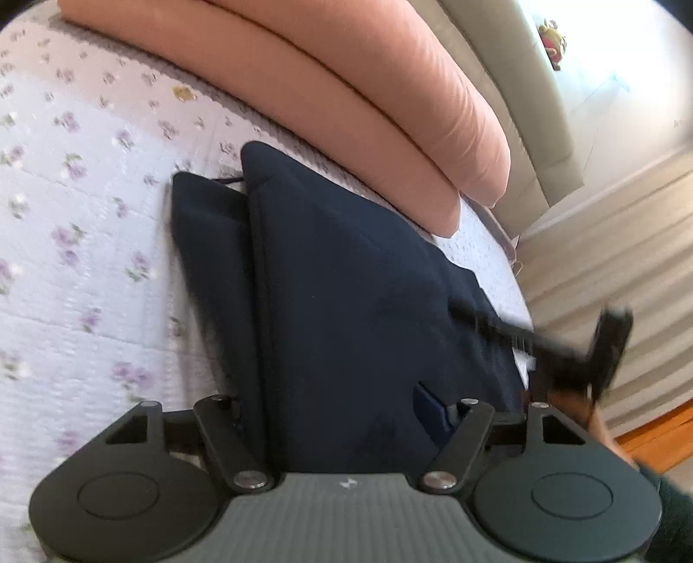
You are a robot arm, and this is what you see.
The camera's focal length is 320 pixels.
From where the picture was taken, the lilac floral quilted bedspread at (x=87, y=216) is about 4.1 inches away.
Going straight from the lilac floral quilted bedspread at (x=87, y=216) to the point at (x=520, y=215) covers 65.5 inches.
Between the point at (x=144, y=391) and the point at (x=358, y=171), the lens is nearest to the point at (x=144, y=391).
